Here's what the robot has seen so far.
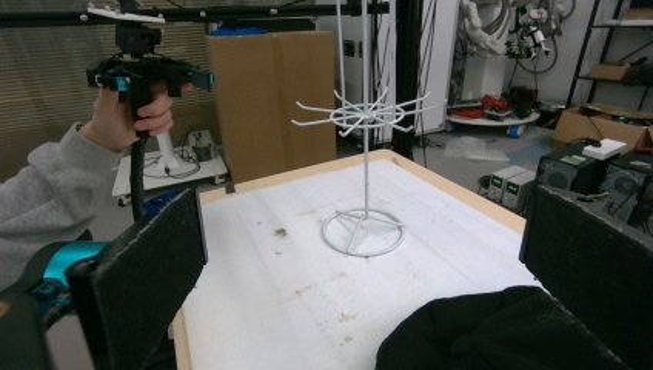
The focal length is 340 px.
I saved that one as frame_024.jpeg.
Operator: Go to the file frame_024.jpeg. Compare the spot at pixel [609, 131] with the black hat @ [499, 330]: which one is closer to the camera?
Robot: the black hat @ [499, 330]
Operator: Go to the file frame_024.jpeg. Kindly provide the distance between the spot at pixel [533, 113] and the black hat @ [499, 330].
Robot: 3148 millimetres
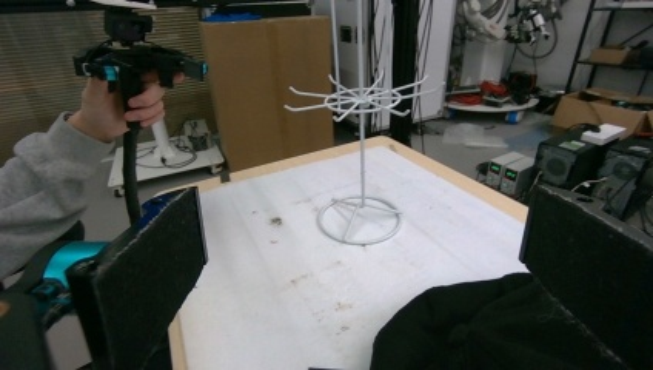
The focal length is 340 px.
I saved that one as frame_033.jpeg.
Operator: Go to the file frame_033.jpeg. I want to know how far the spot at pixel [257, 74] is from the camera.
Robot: 1928 millimetres
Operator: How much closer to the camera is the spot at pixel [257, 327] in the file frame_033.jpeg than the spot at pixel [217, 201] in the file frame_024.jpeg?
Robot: 301 millimetres
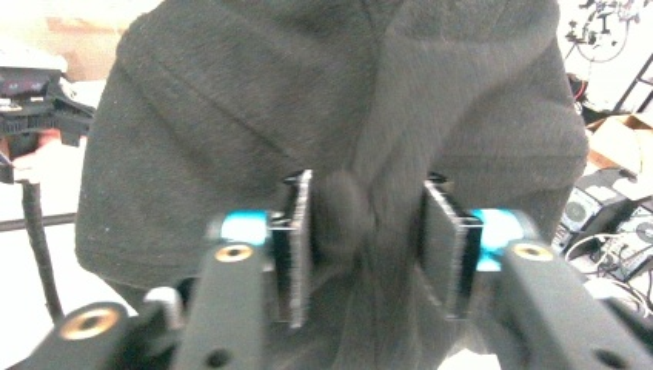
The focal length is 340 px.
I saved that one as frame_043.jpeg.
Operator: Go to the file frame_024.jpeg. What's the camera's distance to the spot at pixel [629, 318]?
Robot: 61 millimetres
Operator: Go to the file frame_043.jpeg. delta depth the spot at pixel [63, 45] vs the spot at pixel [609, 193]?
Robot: 1138 millimetres
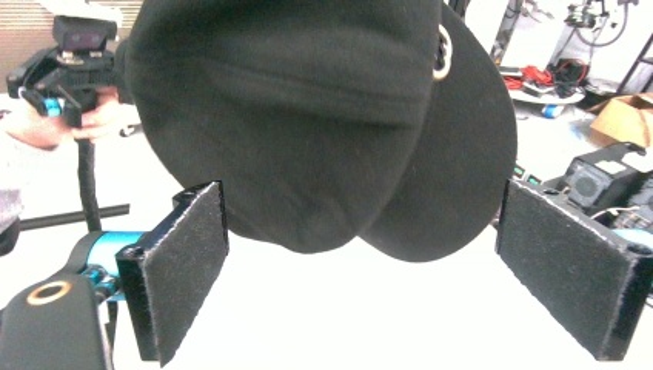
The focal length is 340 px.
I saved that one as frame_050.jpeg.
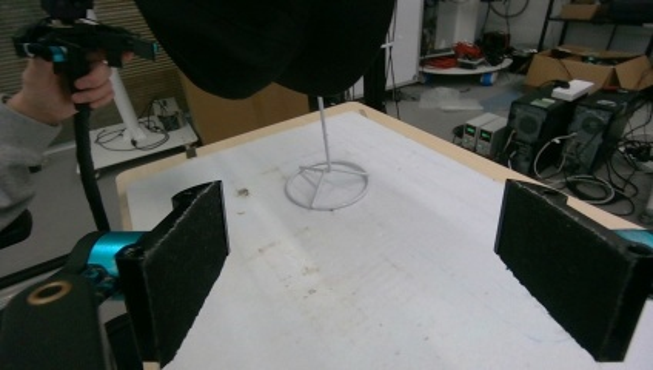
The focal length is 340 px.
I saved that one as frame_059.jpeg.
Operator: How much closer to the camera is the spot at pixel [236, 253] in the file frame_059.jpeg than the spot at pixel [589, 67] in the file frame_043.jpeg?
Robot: 2252 millimetres
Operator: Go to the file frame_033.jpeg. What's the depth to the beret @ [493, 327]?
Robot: 262 millimetres
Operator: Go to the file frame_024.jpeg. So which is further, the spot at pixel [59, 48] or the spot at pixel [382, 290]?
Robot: the spot at pixel [59, 48]
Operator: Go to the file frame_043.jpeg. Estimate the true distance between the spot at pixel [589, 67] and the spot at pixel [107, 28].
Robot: 3696 millimetres
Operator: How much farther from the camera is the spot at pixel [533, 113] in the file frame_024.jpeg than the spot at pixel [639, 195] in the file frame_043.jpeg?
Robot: 1572 millimetres
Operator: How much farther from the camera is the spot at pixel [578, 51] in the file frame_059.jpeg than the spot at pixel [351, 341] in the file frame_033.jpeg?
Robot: 2002 millimetres
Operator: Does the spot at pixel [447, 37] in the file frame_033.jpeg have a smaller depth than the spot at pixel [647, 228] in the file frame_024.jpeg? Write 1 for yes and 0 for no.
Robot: 0
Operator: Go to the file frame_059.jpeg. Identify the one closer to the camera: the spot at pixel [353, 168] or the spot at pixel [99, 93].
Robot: the spot at pixel [99, 93]
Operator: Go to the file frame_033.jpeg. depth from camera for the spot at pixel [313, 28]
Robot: 1942 millimetres
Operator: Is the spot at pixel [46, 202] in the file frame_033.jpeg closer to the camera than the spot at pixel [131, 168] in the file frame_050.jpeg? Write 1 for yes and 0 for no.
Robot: 1
